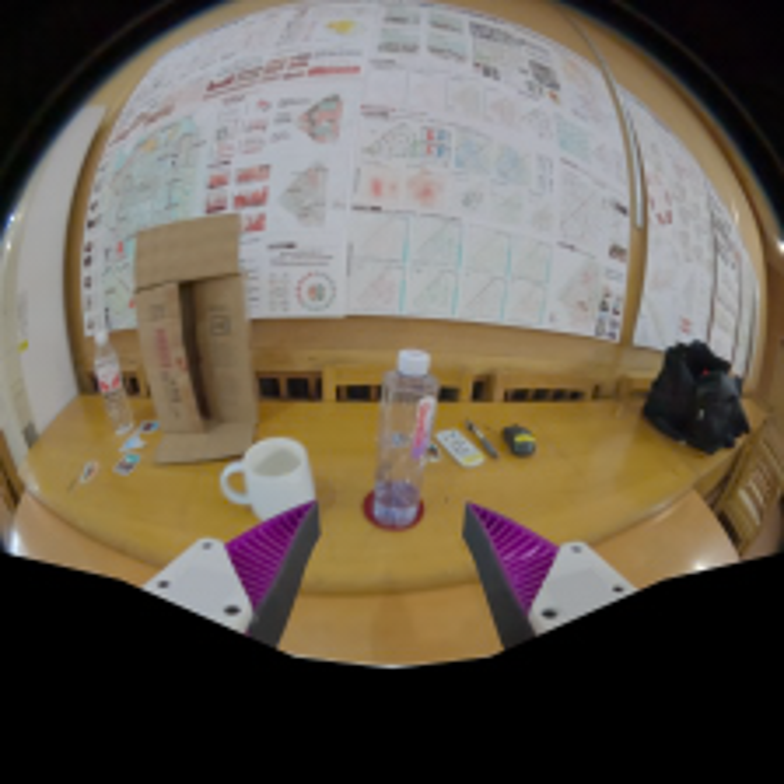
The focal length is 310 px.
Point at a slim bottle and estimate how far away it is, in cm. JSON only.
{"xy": [411, 393], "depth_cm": 29.4}
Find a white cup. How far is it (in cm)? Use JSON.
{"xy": [292, 481], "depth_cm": 33.4}
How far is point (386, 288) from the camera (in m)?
0.64
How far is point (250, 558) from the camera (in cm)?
9.4
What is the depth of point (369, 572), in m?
0.32
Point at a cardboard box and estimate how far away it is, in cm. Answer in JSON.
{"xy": [194, 323], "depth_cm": 47.2}
